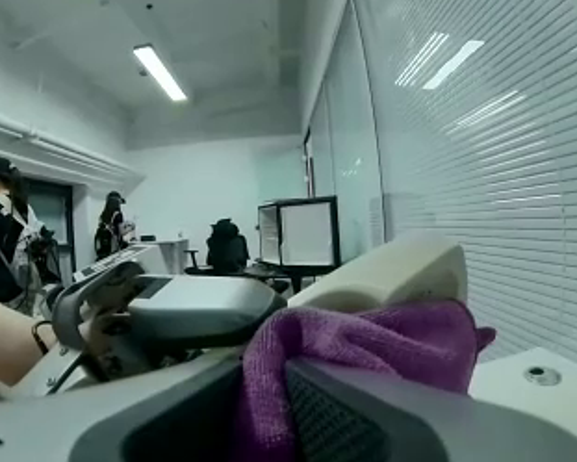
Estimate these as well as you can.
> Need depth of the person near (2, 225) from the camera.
Looks like 98.2 cm.
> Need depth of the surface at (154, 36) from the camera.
Looks like 262.3 cm.
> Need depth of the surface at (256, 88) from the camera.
Looks like 436.8 cm.
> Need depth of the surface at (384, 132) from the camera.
Looks like 125.3 cm.
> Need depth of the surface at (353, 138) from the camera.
Looks like 172.9 cm.
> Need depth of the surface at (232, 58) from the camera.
Looks like 349.9 cm.
